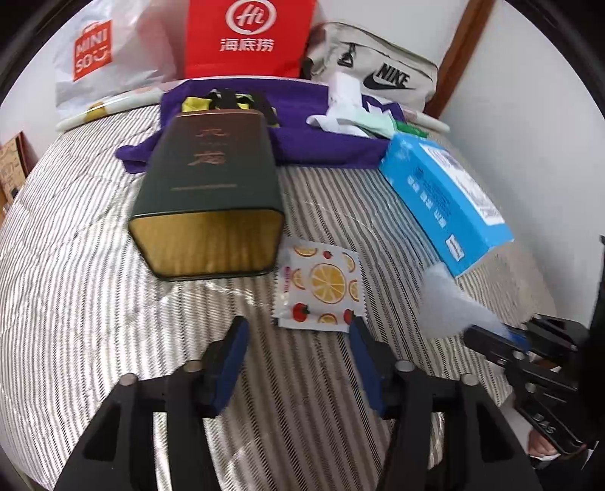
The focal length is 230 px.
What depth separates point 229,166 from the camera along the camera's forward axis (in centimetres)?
10.9

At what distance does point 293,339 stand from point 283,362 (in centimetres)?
1.5

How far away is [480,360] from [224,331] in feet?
0.715

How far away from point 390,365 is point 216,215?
9.5 cm

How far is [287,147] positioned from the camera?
19.8 centimetres

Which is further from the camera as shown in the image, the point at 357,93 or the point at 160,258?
the point at 357,93

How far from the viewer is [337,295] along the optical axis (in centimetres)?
15.4

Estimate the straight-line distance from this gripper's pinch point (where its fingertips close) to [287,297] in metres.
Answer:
0.021

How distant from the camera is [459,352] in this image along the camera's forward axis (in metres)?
0.152

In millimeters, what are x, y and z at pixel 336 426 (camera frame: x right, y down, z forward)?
(22, 97, 111)

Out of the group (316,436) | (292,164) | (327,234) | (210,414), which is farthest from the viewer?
(292,164)

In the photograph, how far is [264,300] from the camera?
14.3 centimetres

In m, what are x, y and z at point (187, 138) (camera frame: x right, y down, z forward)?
(-0.070, -0.078, 0.119)

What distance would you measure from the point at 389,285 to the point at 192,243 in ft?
0.459

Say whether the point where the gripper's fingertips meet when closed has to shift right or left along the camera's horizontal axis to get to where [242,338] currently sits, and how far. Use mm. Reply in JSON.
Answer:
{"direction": "left", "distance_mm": 27}

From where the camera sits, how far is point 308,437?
4.11 inches

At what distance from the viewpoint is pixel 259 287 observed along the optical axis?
14.6 centimetres

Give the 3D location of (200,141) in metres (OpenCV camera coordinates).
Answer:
(-0.060, -0.073, 0.118)

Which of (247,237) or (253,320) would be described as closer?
(247,237)

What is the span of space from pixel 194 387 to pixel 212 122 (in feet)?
0.519

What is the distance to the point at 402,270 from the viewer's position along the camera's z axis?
7.05 inches

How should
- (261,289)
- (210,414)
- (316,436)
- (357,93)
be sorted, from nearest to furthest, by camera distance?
(210,414)
(316,436)
(261,289)
(357,93)

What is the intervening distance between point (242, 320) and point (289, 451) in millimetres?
81

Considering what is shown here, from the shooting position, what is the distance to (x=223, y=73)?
1.023 ft

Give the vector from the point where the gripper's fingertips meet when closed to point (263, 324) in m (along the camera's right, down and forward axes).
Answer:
(-0.021, 0.003, 0.005)

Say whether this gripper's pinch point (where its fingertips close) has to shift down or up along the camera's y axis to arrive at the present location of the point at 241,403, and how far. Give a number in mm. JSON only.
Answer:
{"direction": "down", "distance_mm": 44}

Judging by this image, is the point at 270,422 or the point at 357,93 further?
the point at 357,93
